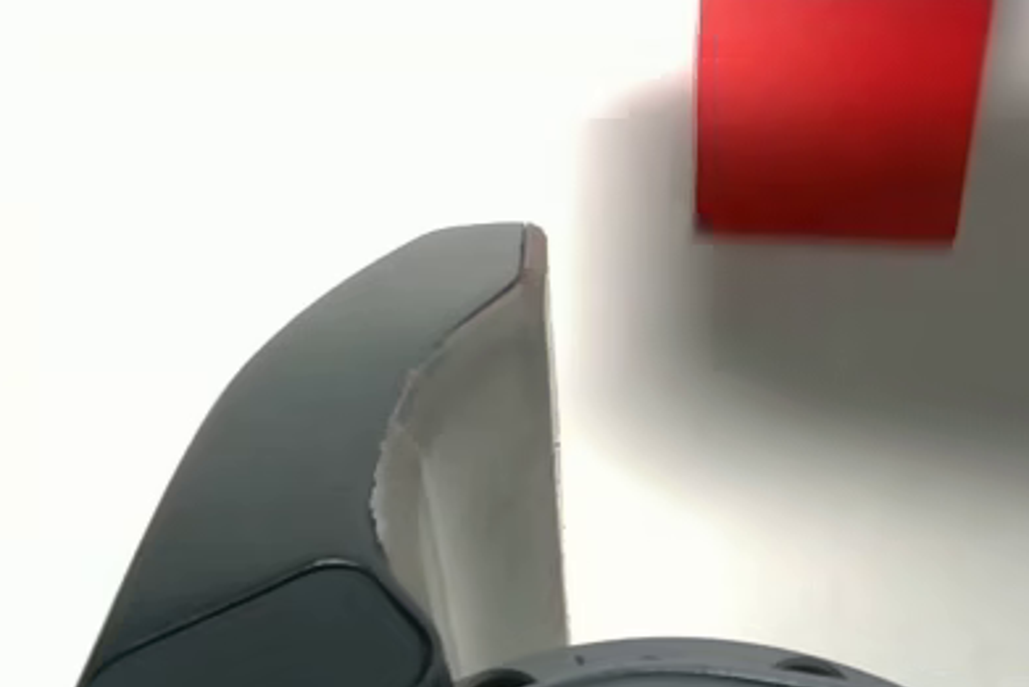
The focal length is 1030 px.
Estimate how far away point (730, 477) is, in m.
0.238
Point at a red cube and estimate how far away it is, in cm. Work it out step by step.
Pixel: (840, 46)
Opposite edges: (699, 81), (977, 92)
Span in the image = √((977 - 699)² + (92 - 81)²) = 278 px
Actual span ≈ 4.1 cm
Distance from the camera = focal length × actual span / span in the image = 1030 × 4.1 / 278 = 15.2 cm
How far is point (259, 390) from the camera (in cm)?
9.2
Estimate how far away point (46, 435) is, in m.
0.283
